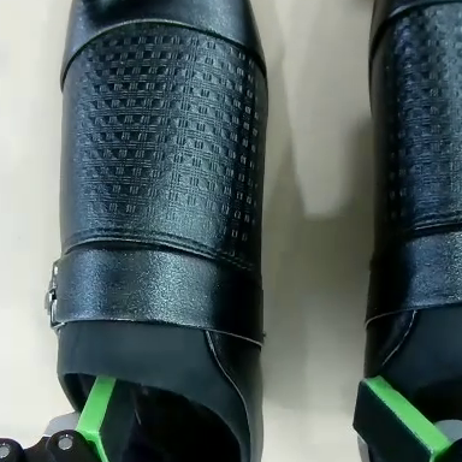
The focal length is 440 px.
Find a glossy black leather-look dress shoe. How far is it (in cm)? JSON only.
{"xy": [158, 295], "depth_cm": 12.8}
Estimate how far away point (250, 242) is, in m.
0.148
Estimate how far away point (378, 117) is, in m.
0.143
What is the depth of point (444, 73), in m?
0.120
